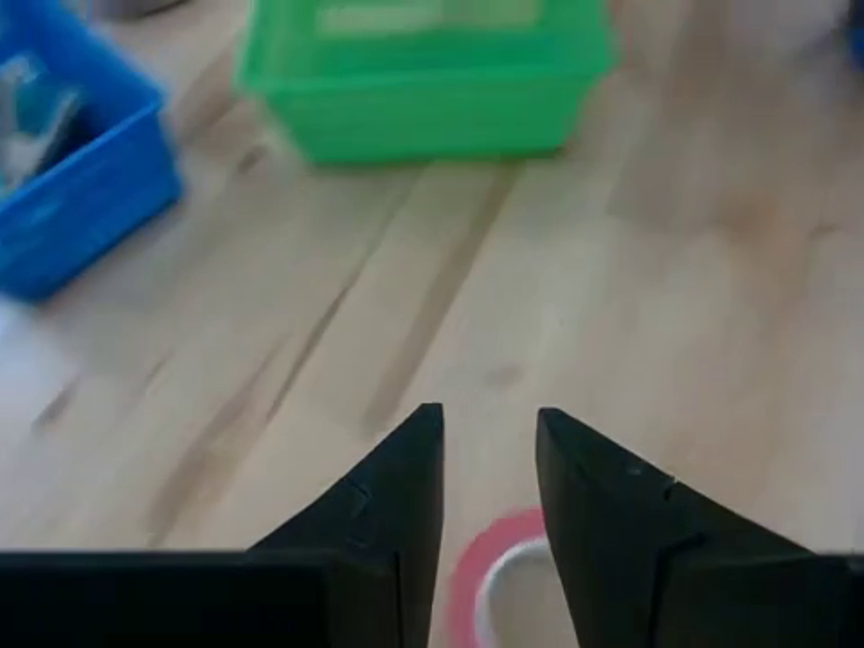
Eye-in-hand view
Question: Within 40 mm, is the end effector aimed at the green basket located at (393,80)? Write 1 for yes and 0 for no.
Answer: 0

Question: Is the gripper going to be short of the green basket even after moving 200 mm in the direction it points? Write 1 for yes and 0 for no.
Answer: 0

